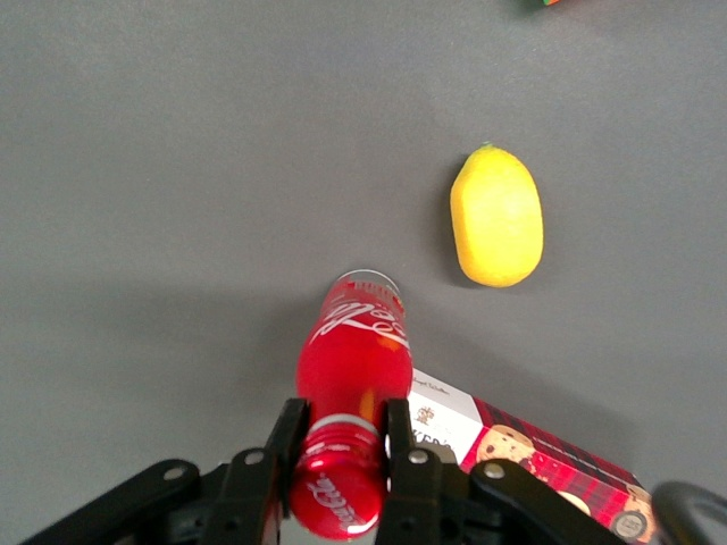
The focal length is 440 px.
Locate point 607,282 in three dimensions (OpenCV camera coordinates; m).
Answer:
(0.163, 0.006, 0.298)

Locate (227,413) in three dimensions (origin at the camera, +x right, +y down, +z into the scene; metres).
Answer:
(-0.101, 0.101, 0.314)

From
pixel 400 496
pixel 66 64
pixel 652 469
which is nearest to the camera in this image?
pixel 400 496

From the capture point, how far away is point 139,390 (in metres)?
0.309

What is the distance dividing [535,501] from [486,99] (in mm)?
244

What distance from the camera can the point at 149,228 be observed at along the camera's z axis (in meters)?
0.286

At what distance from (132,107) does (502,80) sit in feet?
0.757

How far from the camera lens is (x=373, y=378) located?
0.160 metres

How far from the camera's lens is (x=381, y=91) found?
27.1 cm

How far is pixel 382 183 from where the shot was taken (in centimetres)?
28.2

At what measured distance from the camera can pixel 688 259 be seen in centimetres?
29.6

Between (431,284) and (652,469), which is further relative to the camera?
(652,469)

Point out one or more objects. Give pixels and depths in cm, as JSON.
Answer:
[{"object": "box", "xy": [533, 452], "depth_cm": 28.2}, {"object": "coke bottle", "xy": [353, 354], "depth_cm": 16.9}]

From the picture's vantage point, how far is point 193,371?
0.307m

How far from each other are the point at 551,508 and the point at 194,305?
0.262m

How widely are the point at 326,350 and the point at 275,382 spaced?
0.498 ft

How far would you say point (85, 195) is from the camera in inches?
11.04

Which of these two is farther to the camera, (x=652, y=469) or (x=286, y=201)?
(x=652, y=469)
